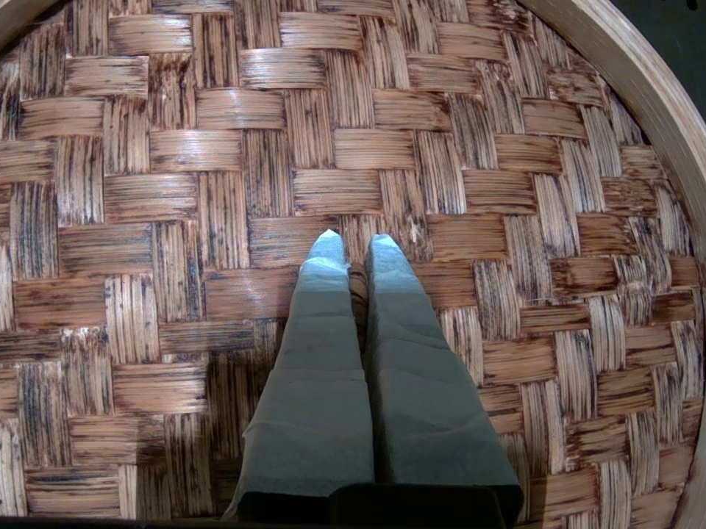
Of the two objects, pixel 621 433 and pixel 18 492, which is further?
pixel 621 433

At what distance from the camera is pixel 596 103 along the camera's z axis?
0.157 m

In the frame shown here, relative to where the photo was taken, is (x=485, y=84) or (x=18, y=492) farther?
(x=485, y=84)

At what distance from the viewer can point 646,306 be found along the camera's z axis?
6.10 inches

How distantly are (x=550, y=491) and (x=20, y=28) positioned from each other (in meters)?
0.195

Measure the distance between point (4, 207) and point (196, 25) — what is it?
7.1cm

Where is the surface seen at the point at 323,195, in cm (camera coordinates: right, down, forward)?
(-0.8, -1.9, 13.1)

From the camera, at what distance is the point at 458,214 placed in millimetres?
141

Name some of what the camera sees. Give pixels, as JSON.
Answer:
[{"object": "lid", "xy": [137, 220]}]

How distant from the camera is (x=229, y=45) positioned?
13.0cm

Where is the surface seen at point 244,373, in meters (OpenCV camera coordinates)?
(-0.028, 0.028, 0.122)

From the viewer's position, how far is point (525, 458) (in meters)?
0.140

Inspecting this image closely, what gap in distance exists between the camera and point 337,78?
0.444ft

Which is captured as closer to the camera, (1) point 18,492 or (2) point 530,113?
(1) point 18,492

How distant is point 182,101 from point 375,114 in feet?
0.175

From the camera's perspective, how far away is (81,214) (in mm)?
120

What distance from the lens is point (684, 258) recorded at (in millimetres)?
161
